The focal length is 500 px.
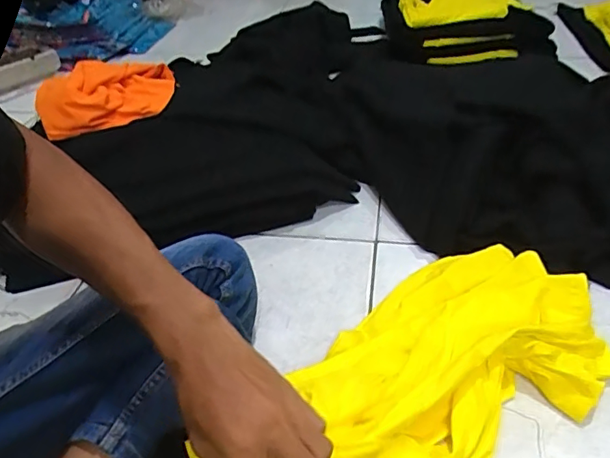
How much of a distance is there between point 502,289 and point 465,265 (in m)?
0.059

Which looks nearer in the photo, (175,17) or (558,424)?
(558,424)

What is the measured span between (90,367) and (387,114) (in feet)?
1.963

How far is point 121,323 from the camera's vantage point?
17.73 inches

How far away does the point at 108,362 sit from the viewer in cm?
44.3

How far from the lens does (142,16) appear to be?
1491mm

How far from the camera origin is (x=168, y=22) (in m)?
1.523

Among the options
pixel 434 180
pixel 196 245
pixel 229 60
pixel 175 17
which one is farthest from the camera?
pixel 175 17

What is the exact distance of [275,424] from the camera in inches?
13.99

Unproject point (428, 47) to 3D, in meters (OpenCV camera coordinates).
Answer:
(0.273, -0.401, 1.117)

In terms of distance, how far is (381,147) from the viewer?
886mm

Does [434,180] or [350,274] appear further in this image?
[434,180]

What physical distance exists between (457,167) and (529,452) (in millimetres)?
459

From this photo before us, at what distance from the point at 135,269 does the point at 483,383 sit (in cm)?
34.6

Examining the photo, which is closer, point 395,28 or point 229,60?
point 229,60

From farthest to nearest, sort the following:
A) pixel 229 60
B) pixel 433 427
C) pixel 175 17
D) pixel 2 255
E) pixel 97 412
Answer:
pixel 175 17 → pixel 229 60 → pixel 2 255 → pixel 433 427 → pixel 97 412

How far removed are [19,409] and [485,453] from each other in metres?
0.408

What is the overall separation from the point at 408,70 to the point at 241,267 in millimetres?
582

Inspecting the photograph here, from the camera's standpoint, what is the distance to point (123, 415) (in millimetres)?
438

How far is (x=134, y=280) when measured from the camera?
1.281 feet

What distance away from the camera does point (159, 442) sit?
1.442ft

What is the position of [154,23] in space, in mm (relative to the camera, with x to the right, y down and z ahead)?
(-450, -614, 1509)

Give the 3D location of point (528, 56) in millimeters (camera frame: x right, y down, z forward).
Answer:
(376, -290, 849)
